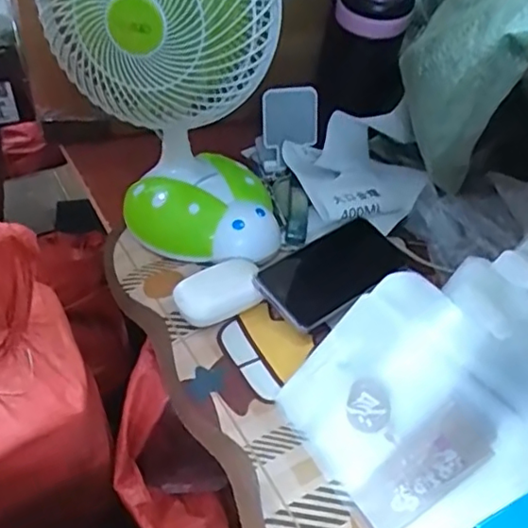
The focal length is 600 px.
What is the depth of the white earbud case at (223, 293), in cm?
59.0
